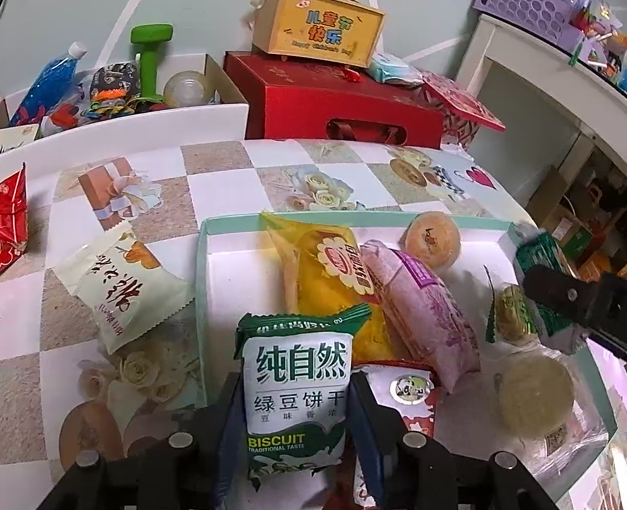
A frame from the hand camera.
Looking at this photo, what's the depth of the white tray at <205, 277>? Use millimeters.
171
Where along the depth axis is point <384, 293>, counting from the camera? Use millimeters.
173
Of the two, the table at <218, 164> and the purple packet at <423, 318>, which is closest to the camera?
purple packet
